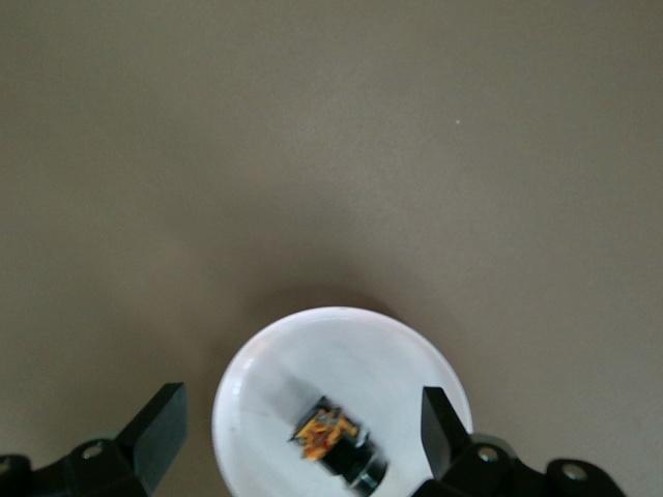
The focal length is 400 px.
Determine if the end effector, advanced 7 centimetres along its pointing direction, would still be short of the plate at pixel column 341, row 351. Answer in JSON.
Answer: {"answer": true}
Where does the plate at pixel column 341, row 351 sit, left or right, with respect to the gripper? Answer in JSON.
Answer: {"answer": "right"}
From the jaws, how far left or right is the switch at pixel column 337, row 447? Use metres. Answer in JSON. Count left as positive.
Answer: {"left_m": -0.014}
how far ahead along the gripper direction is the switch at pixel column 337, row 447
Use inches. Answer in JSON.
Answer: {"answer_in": 3.7}
